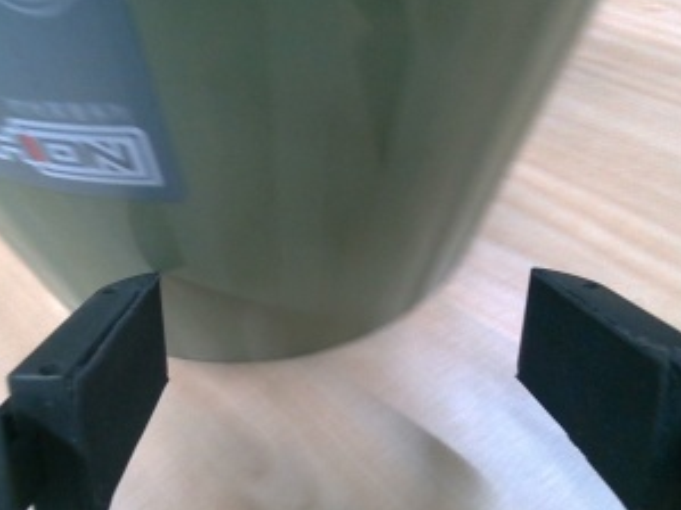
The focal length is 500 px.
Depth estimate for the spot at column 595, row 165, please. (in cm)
19.1 cm
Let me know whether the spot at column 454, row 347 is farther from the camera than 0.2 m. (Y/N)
N
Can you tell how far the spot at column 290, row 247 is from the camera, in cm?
10.1 cm
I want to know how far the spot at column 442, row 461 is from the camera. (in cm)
11.9 cm
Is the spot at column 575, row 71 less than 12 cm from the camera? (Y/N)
N
